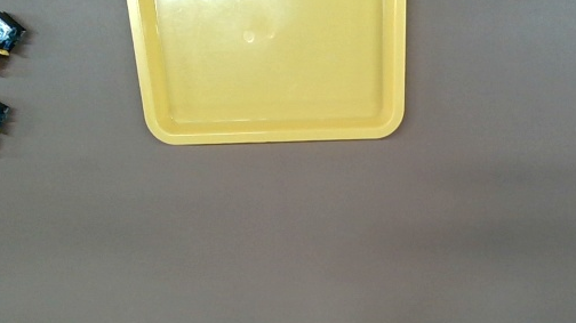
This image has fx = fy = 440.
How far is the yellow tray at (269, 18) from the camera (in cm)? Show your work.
Actual size ≈ 33.2 cm
Edges: (133, 30), (404, 30)
Apparent size = 404 − 133 = 271 px
Distance = focal length × actual size / apparent size = 440 × 33.2 / 271 = 53.9 cm
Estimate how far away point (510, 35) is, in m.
0.56
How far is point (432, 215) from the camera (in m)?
0.63
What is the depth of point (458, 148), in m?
0.60
